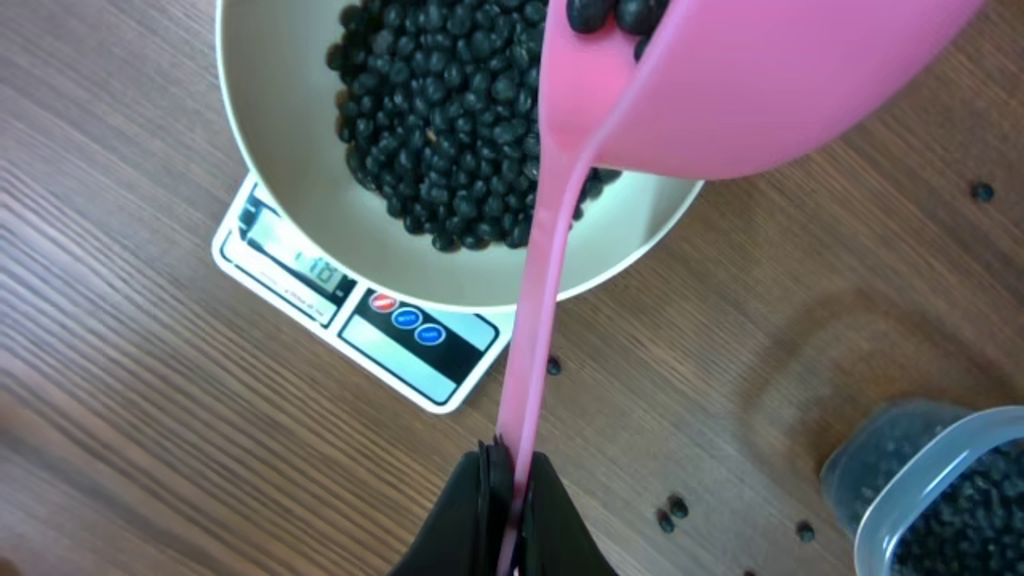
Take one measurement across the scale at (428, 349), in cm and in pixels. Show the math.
Actual span ≈ 15.2 cm
Opposite edges: (220, 229), (485, 370)
Apparent span = √((485 - 220)² + (370 - 229)²) = 300 px
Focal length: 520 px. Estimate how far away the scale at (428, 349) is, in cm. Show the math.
Distance from the camera = focal length · actual span / apparent span = 520 · 15.2 / 300 = 26.3 cm
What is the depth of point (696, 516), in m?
0.303
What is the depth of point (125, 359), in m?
0.293
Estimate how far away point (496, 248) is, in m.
0.226
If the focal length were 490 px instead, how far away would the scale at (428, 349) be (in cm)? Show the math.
Distance from the camera = focal length · actual span / apparent span = 490 · 15.2 / 300 = 24.8 cm
